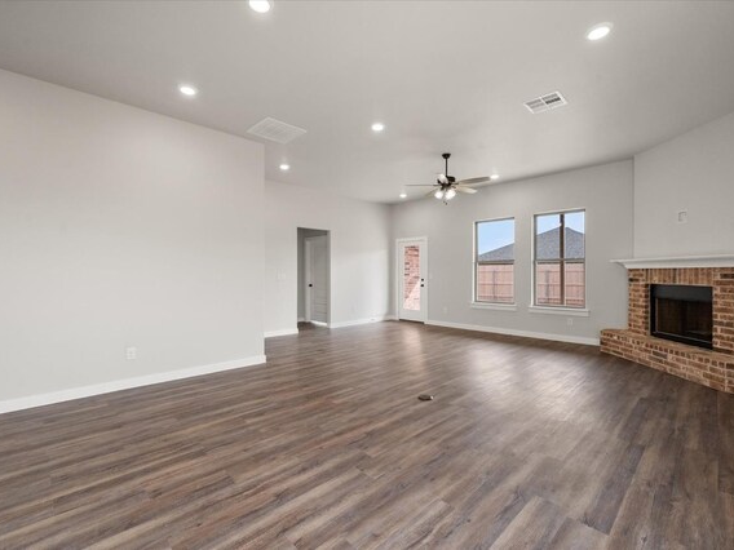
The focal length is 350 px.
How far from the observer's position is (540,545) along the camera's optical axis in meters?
1.65

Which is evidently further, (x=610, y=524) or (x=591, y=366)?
(x=591, y=366)

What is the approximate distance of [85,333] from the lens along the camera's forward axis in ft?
11.5

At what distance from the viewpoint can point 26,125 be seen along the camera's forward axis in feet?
10.5

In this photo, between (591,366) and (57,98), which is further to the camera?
(591,366)

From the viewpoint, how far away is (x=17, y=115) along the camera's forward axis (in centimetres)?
315

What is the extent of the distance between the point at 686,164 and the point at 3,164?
769 centimetres

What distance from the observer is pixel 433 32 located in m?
2.63

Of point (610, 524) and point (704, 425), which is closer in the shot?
point (610, 524)

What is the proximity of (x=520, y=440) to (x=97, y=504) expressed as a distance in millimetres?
2765

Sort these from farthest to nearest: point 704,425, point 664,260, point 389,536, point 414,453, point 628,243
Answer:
point 628,243 → point 664,260 → point 704,425 → point 414,453 → point 389,536

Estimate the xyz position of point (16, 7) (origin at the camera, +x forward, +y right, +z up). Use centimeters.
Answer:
(233, -243, 185)

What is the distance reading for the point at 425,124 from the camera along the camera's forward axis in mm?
4240

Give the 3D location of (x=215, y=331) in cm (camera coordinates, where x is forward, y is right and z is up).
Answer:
(443, -197, -73)

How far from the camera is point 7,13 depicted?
2389 millimetres

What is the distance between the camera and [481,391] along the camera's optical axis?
372cm

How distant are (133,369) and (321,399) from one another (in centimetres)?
219

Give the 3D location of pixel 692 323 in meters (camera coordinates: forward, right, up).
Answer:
(4.74, 4.31, -0.64)

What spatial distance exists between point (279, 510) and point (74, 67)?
3.98 meters

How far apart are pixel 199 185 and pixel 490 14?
3551 millimetres

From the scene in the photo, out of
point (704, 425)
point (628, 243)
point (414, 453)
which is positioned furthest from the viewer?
point (628, 243)

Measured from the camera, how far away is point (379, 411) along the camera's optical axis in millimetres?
3195

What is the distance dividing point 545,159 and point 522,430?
4487mm
